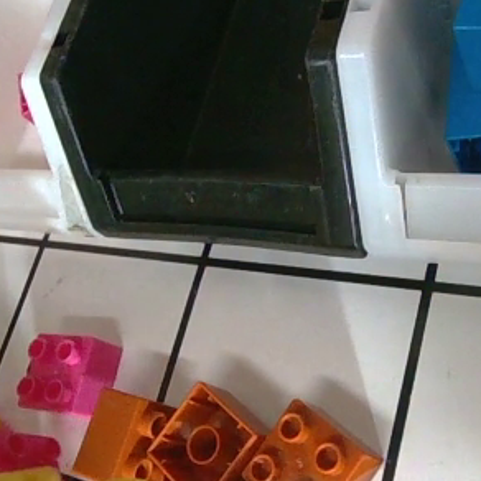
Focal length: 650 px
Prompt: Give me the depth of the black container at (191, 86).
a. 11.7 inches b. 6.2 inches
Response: a.

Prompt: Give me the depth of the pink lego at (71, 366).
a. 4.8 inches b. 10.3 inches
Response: b.

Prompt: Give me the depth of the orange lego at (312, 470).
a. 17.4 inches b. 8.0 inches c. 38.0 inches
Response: b.

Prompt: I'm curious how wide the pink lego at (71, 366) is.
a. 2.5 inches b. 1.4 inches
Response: b.

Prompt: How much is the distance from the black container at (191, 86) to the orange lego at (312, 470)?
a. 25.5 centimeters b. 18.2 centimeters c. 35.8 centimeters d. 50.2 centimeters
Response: b.

